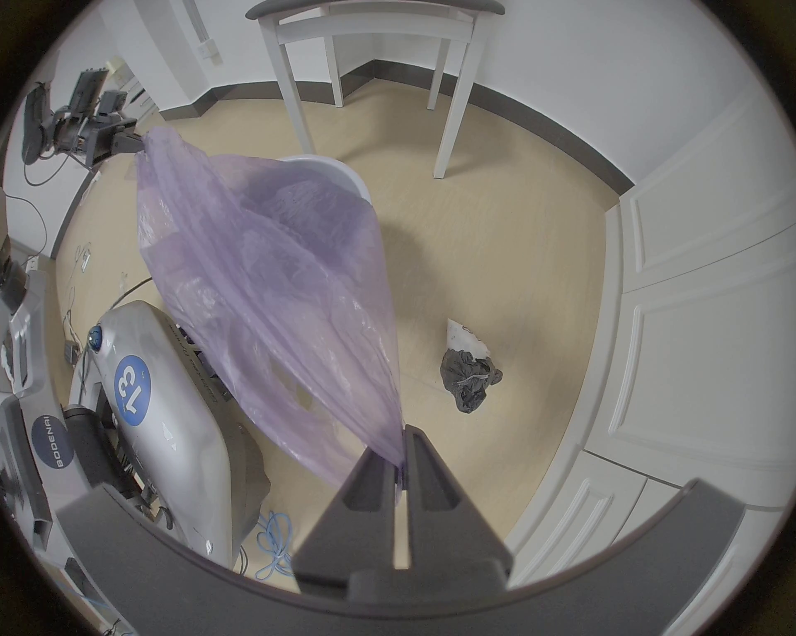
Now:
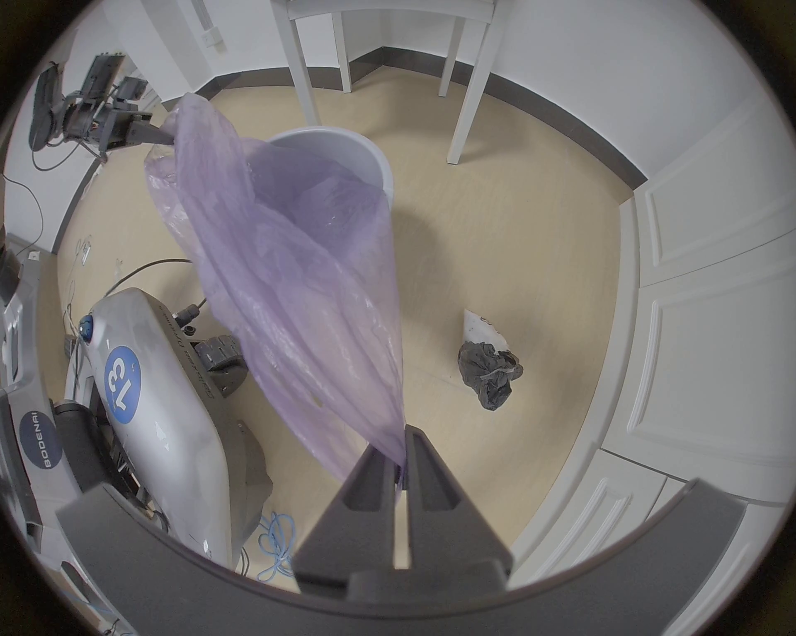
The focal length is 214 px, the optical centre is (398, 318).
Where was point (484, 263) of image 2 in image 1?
[467, 274]
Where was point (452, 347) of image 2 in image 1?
[436, 354]
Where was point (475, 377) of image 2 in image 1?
[453, 382]
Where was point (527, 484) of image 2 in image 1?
[514, 485]
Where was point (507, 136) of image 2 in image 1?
[493, 148]
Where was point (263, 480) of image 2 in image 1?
[261, 479]
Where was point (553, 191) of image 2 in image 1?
[537, 200]
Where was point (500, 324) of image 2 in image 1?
[482, 332]
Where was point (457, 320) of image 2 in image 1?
[441, 328]
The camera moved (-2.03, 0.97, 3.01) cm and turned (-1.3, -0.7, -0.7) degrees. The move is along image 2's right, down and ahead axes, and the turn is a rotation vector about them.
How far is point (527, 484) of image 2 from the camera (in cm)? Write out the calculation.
In image 1: (514, 485)
Lens distortion: too large to triangulate
Depth ~ 37.8 cm
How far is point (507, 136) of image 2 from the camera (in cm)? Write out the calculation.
In image 1: (493, 148)
Lens distortion: too large to triangulate
Depth ~ 50.4 cm
